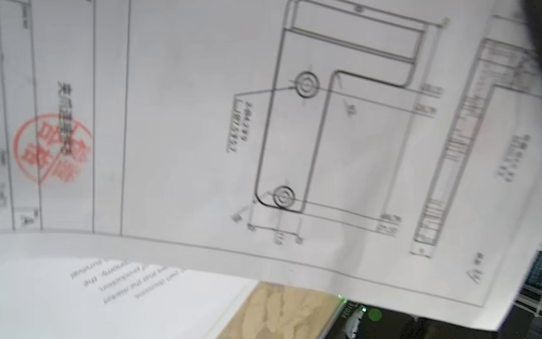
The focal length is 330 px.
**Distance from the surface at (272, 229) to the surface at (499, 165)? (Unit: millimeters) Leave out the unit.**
93

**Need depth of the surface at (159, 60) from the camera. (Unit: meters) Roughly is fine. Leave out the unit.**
0.12

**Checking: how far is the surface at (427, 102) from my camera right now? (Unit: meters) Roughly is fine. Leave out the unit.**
0.12

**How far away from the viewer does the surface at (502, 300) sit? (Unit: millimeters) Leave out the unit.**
129

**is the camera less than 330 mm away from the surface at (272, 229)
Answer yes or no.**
yes

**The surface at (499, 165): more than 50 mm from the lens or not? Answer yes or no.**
yes

